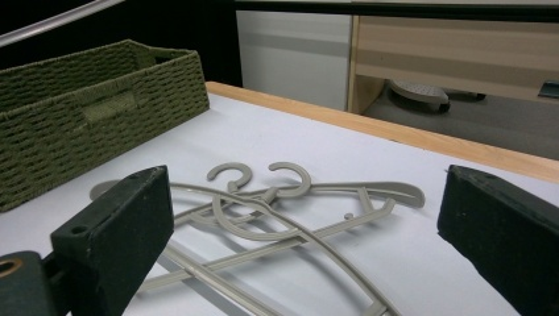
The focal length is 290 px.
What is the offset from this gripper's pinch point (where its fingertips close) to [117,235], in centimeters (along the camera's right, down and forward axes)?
(-4.5, 0.9, -4.8)

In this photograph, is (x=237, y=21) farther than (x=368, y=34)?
Yes

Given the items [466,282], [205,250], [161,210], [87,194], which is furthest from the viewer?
[87,194]

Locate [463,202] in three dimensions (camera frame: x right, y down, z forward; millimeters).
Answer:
(53, 13, 82)

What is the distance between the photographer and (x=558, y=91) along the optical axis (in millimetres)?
1065

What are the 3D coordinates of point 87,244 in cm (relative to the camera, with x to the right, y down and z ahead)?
(-3.8, 1.7, 5.6)

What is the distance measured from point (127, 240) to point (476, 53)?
1491 millimetres

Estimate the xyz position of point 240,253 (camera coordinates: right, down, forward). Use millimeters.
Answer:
(-37, 93, 282)

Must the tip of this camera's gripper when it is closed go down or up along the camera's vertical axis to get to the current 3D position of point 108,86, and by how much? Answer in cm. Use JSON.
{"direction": "up", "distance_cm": 11.9}

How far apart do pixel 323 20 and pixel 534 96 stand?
97.2 cm

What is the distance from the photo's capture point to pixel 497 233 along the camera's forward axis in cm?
7.2

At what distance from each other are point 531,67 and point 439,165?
110.6 cm

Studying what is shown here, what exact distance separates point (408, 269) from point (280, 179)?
0.191 m

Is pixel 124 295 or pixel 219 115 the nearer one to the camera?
pixel 124 295

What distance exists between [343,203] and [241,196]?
0.127 meters

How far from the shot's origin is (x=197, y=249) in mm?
309

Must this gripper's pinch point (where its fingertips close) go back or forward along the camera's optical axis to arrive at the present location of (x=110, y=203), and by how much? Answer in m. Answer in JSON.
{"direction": "back", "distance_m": 0.044}

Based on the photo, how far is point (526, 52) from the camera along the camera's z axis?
1.097 m

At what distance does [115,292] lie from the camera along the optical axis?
0.209 ft

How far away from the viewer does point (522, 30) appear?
3.528 ft

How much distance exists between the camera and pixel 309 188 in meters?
0.355

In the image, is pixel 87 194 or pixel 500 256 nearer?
pixel 500 256

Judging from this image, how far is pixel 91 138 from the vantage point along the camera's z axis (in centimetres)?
43.3

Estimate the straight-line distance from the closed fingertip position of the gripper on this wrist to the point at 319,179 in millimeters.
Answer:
285

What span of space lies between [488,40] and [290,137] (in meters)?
1.145

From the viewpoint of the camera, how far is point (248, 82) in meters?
1.894

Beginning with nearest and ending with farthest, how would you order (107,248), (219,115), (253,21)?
1. (107,248)
2. (219,115)
3. (253,21)
